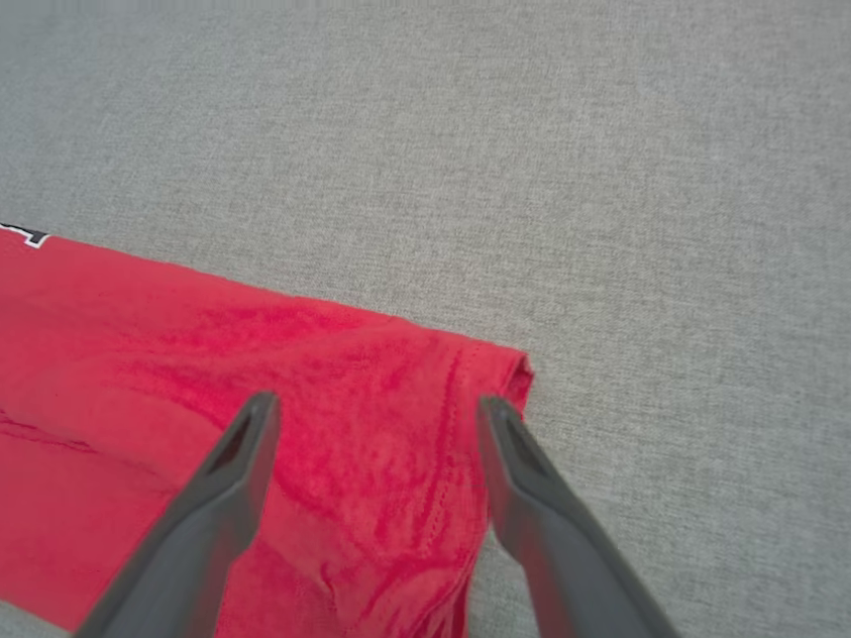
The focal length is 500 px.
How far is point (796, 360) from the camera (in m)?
0.15
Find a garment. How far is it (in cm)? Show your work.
Position in the image: (70, 359)
Edges: (63, 626), (164, 263)
Apparent size = sqrt((164 - 63)^2 + (626 - 263)^2) = 377 px
Actual size ≈ 14.6 cm
Distance from the camera = focal length * actual size / apparent size = 500 * 14.6 / 377 = 19.4 cm
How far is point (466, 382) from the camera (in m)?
0.15
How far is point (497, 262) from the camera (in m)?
0.19
